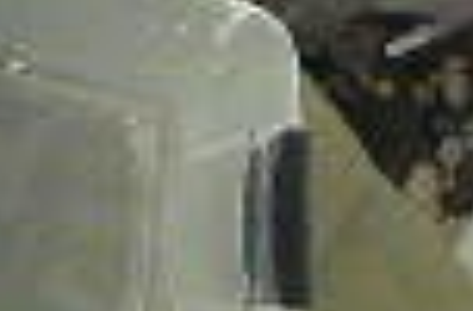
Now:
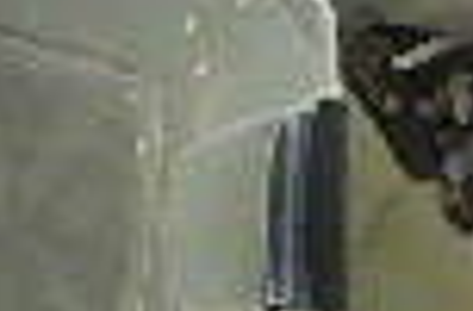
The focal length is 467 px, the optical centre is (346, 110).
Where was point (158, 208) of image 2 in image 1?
[151, 216]
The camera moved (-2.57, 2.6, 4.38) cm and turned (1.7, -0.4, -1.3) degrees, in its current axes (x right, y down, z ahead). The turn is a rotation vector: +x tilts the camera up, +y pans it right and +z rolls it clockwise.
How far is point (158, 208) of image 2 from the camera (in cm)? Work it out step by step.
Same point in image 1: (151, 216)
Lens distortion: too large to triangulate
Depth ≈ 36.7 cm
